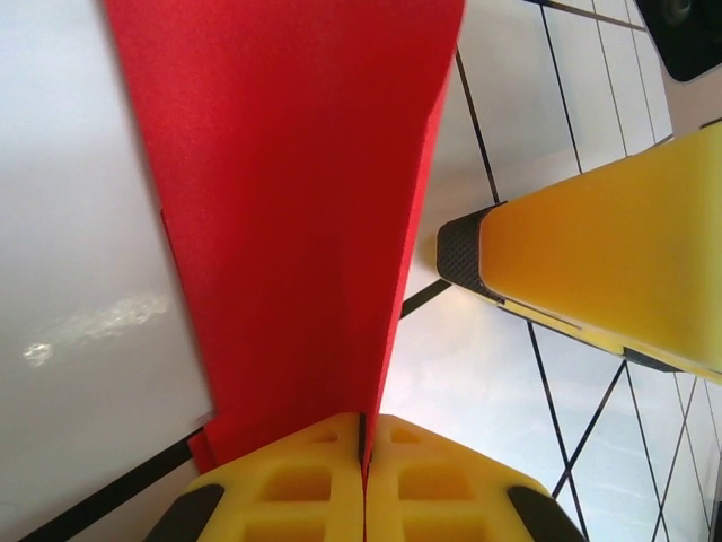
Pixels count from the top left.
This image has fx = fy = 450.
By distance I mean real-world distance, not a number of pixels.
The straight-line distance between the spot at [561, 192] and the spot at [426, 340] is 6.6 centimetres.
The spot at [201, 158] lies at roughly 8.5 centimetres from the camera.
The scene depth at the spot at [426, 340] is 12.9 centimetres.
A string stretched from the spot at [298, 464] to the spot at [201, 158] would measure 5.8 centimetres.
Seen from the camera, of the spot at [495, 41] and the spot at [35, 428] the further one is the spot at [495, 41].
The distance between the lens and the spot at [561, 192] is 7.3 centimetres.
